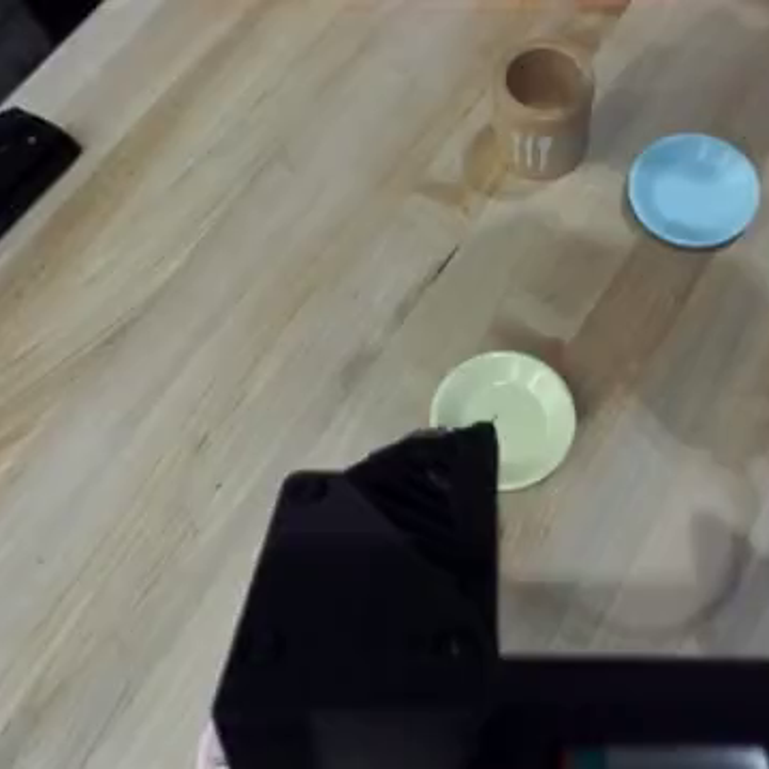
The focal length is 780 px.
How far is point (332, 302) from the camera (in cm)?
46.2
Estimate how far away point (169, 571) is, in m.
0.411
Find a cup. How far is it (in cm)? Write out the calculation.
Pixel: (545, 84)
Opposite edges: (494, 110), (590, 110)
Size in the image = 590 − 494 = 96 px
Actual size ≈ 5.5 cm
Distance = focal length × actual size / size in the image = 780 × 5.5 / 96 = 44.7 cm
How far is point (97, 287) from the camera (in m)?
0.467
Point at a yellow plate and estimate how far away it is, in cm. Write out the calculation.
Pixel: (503, 391)
Opposite edges: (460, 365), (560, 462)
Size in the image = √((560 − 460)² + (462 − 365)²) = 139 px
Actual size ≈ 7.8 cm
Distance = focal length × actual size / size in the image = 780 × 7.8 / 139 = 43.8 cm
